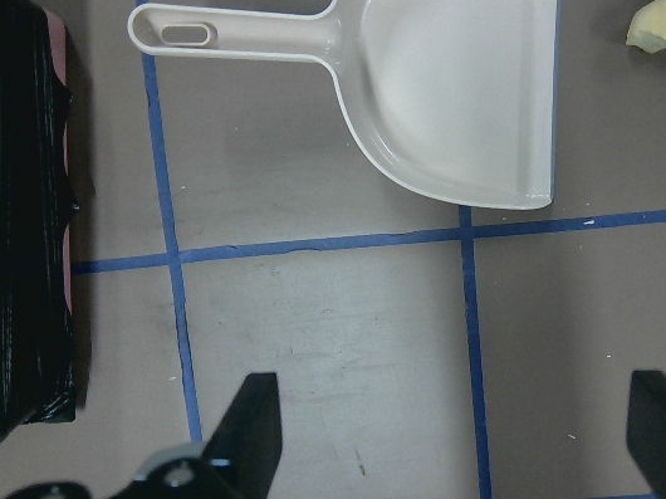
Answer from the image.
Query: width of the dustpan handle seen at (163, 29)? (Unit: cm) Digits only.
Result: 3.1
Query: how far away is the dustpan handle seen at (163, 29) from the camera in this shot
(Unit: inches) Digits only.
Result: 14.8
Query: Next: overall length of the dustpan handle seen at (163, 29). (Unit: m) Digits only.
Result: 0.137
